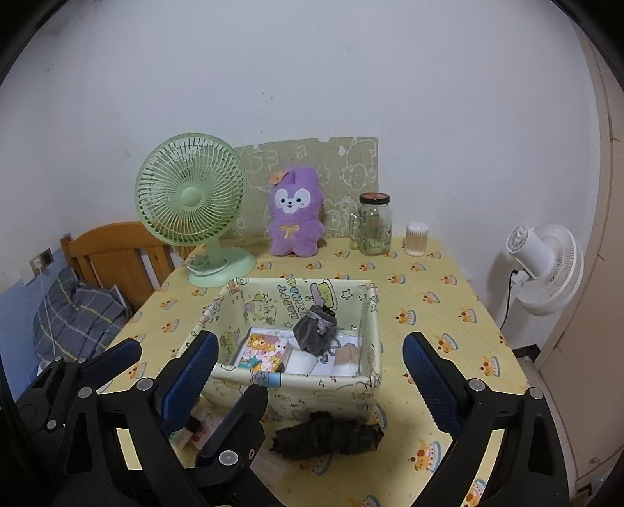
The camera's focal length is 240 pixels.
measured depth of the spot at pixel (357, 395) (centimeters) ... 18
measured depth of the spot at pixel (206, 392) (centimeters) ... 22
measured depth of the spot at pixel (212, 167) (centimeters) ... 37
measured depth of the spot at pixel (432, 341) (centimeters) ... 31
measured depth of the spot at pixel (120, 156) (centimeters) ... 58
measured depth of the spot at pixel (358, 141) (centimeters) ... 54
